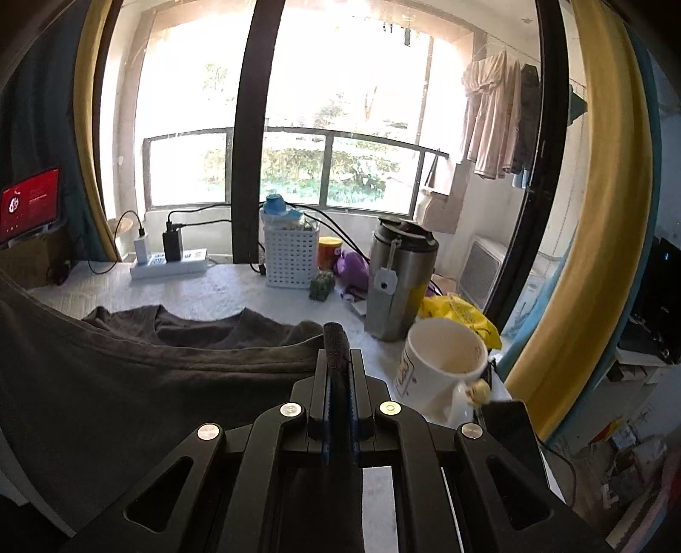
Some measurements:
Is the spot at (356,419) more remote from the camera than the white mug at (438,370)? No
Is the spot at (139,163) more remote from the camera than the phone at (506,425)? Yes
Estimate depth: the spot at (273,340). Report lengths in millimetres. I'd estimate 355 millimetres.
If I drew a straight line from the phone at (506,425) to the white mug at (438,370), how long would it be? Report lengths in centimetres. It comes to 13 centimetres.
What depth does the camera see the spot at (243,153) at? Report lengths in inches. About 19 inches.
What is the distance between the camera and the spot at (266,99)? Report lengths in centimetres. About 42 centimetres.
